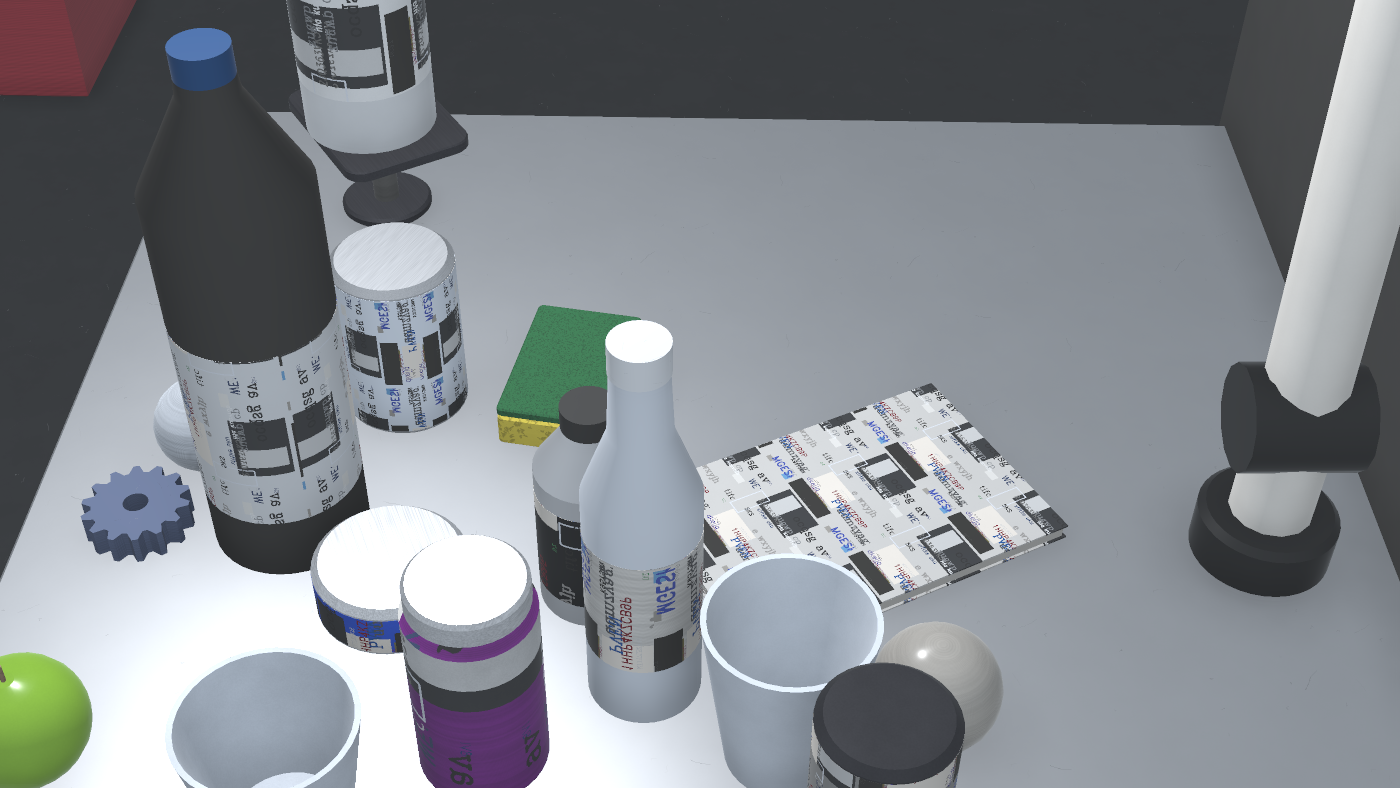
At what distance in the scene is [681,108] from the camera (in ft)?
9.30

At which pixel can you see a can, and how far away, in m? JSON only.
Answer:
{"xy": [401, 326], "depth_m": 1.025}

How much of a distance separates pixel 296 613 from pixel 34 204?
1856 mm

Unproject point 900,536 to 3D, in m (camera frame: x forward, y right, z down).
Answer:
(1.009, 0.114, 0.081)

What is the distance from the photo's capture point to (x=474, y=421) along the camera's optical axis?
3.585 feet

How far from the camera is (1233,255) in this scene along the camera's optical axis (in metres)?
1.23

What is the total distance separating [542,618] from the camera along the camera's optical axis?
973 millimetres

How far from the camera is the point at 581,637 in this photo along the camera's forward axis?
3.159ft

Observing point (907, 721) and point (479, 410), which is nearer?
point (907, 721)

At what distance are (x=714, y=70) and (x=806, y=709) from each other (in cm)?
220.7

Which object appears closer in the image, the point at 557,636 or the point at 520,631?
the point at 520,631

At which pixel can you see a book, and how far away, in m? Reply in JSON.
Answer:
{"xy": [877, 500], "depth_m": 1.031}

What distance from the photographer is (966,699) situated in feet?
2.84

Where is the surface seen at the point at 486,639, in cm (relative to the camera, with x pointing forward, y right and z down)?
(80.2, -9.6, 11.1)

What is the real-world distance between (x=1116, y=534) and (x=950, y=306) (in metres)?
0.22

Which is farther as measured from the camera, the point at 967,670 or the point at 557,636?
the point at 557,636

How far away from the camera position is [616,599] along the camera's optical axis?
86.1 cm

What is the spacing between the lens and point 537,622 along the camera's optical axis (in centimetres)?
82.8

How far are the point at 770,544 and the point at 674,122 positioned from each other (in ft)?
1.49
